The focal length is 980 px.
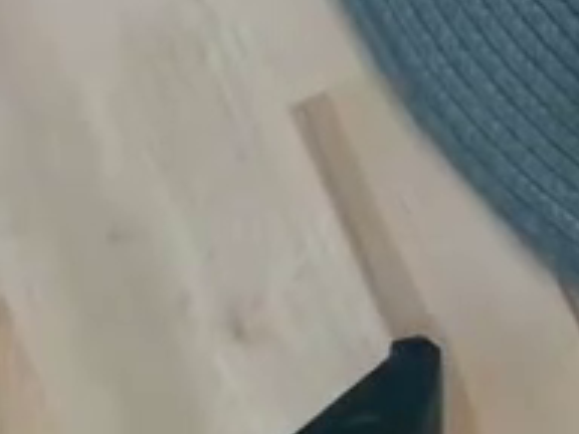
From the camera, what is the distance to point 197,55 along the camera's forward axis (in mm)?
267

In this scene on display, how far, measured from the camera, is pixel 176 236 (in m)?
0.26

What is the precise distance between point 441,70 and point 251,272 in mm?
70

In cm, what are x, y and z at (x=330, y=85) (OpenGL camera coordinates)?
(1.2, 3.4, -25.6)

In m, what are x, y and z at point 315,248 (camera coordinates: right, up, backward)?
(0.008, -0.008, -0.254)

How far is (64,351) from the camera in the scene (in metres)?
0.27

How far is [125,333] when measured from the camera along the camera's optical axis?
0.871 feet

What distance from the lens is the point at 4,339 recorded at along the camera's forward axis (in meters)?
0.27

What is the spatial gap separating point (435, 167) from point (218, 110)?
59 millimetres

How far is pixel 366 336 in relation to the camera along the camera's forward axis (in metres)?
0.25

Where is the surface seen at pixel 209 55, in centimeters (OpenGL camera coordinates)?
(-1.9, 4.2, -26.6)

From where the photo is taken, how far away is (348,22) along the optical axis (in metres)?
0.26

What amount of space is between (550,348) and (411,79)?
76 millimetres

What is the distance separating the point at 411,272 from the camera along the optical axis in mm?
246

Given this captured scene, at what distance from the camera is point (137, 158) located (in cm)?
26.9

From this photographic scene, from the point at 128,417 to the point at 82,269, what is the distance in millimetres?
40
